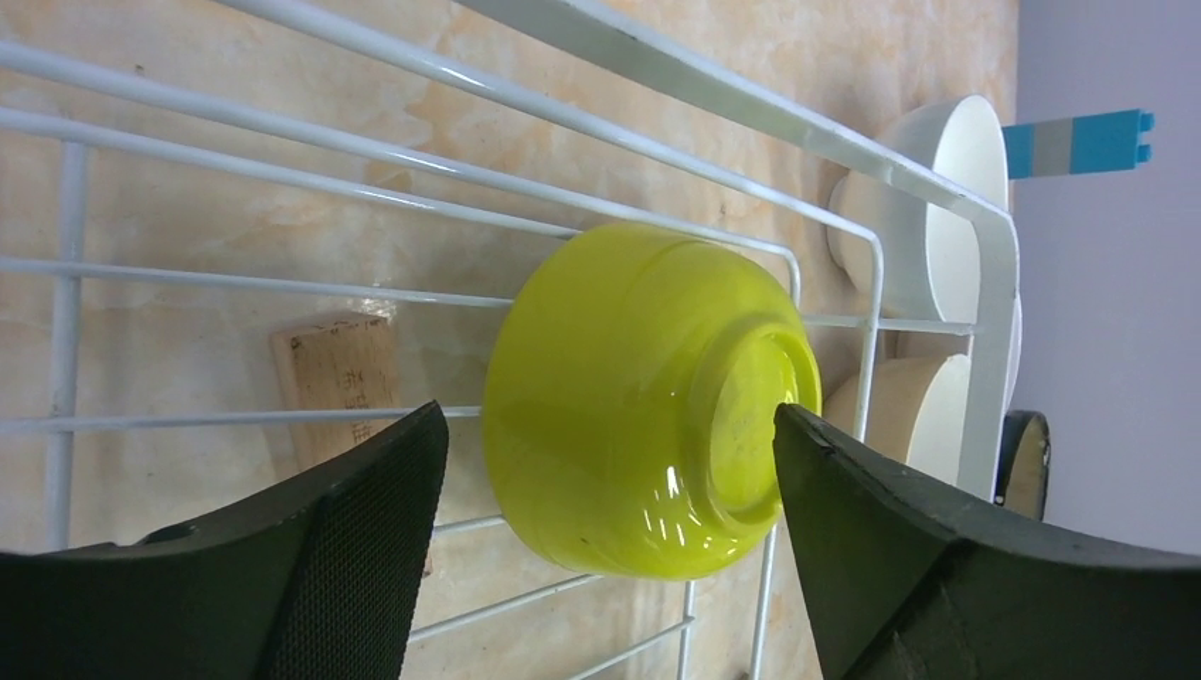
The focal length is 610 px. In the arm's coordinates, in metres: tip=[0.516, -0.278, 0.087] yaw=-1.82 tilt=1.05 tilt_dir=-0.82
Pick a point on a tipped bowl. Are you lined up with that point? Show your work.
Tipped bowl: at (638, 397)
Going straight down, the gripper lands at: (610, 419)
Offset right in the image ≈ -0.006 m, after correcting for the viewing angle (in raw pixels, the point is right of the landing spot)
Offset up in the image ≈ 0.008 m
Image right, in the arm's axes = (cos(yaw), sin(yaw)) = (cos(-1.82), sin(-1.82)) = (-0.247, -0.969)
Image up, in the arm's axes = (-sin(yaw), cos(yaw)) = (0.969, -0.247)
Move = offset right * image right + offset up * image up = -0.006 * (-0.247, -0.969) + 0.008 * (0.969, -0.247) = (0.009, 0.004) m
New position = tip + move = (0.516, -0.278) + (0.009, 0.004) = (0.525, -0.274) m
Length of the move = sqrt(0.009^2 + 0.004^2) = 0.010 m
Lined up (within 0.02 m)? 0.010 < 0.02, so yes
